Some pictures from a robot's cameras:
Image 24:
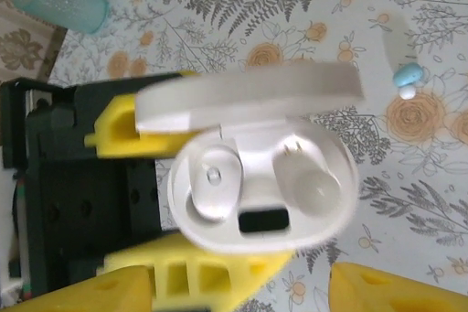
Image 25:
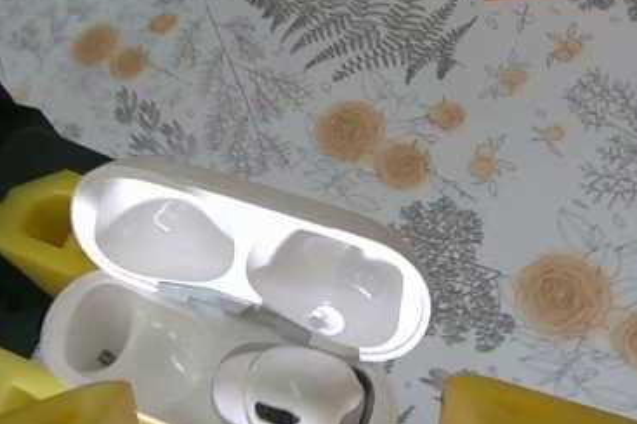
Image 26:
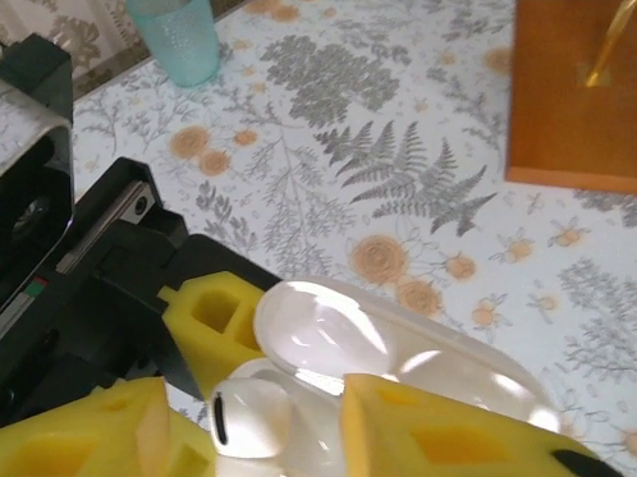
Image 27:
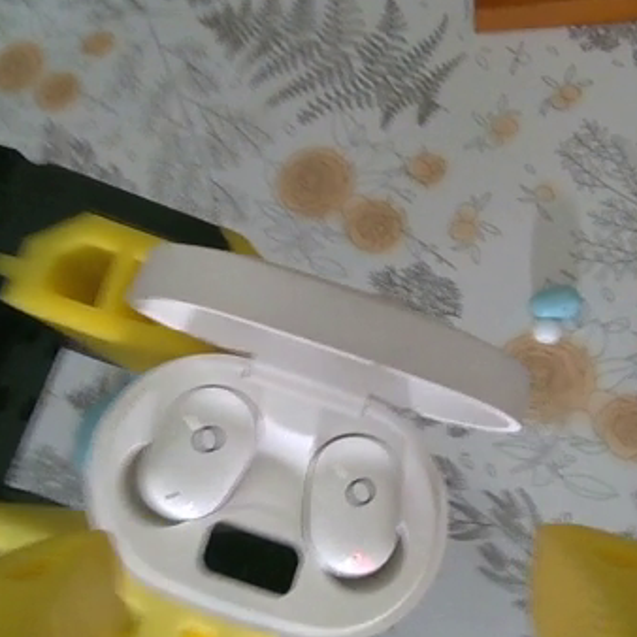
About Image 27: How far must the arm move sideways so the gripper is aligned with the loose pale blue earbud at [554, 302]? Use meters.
right: 0.103
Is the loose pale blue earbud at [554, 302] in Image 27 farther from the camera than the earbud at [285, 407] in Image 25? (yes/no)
Yes.
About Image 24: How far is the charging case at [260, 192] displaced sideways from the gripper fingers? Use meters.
right: 0.006
